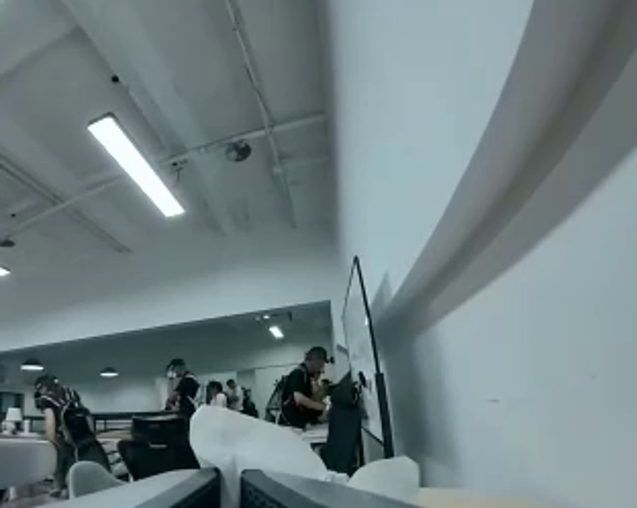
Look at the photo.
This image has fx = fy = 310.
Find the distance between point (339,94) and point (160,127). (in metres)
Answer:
1.36 m
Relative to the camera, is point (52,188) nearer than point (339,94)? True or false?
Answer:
false
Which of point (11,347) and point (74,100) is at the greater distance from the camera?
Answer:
point (11,347)
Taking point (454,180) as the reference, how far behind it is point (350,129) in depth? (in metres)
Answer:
0.99 m
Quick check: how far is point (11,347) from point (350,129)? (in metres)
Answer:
5.54 m
